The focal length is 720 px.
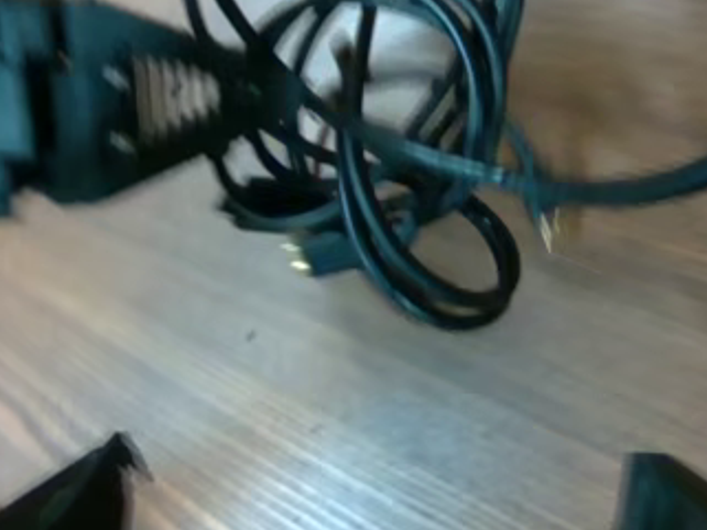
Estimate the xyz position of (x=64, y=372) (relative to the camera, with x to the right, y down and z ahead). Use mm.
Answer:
(-201, 75, 512)

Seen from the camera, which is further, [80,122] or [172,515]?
[172,515]

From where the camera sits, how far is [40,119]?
20.9 cm

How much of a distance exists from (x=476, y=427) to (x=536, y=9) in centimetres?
18.8

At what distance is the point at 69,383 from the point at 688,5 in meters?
0.448

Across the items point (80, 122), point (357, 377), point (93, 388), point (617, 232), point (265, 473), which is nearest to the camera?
point (80, 122)

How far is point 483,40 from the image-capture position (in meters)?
0.220

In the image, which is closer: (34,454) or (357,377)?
(357,377)

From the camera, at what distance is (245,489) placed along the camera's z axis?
0.418 meters

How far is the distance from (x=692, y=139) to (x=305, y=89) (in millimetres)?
148

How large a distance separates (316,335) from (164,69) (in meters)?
0.186

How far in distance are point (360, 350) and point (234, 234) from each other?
0.103 meters

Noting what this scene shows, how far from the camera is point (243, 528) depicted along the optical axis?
422 mm

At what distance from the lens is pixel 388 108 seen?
342 millimetres

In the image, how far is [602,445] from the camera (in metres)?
0.296

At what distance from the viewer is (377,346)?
357 mm

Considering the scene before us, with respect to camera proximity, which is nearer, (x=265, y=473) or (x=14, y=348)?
(x=265, y=473)

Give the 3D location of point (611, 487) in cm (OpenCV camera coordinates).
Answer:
(10.7, 9.2, 29.6)

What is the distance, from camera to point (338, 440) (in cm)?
37.7

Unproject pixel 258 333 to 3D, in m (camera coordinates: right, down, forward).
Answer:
(-0.052, 0.037, 0.403)

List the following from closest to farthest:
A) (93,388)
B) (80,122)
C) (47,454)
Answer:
(80,122)
(93,388)
(47,454)

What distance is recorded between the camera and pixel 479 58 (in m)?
0.221

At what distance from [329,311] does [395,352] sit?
4.4 centimetres
